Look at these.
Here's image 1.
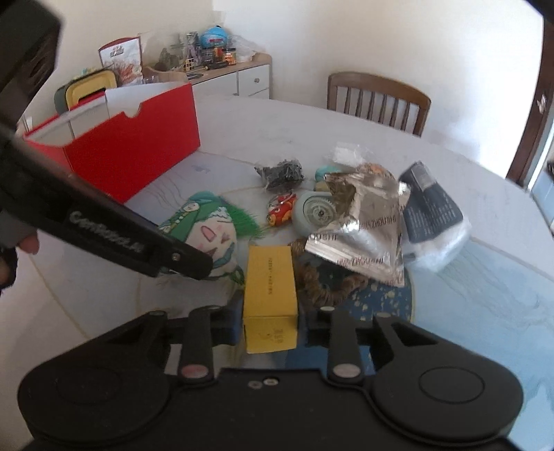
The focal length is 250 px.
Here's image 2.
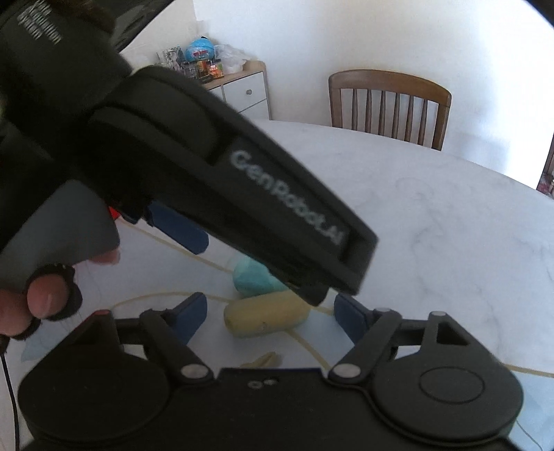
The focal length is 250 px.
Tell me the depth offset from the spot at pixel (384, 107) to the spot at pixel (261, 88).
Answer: 18.7 centimetres
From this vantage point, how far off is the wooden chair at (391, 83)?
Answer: 72.1 centimetres
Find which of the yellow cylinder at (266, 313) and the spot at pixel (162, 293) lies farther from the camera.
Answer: the spot at pixel (162, 293)
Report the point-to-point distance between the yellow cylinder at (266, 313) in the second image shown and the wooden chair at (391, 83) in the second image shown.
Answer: 92.7 centimetres
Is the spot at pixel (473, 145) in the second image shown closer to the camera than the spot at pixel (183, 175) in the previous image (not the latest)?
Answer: no
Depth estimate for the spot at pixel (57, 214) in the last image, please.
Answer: 6.4 centimetres
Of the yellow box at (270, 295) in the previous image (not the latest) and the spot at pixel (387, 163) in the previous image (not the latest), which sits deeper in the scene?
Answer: the spot at pixel (387, 163) in the previous image (not the latest)
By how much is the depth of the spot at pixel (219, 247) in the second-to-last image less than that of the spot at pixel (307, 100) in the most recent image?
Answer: 82.4 centimetres
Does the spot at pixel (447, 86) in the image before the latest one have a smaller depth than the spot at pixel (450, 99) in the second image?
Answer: no
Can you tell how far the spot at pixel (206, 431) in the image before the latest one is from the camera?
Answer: 3.8 centimetres
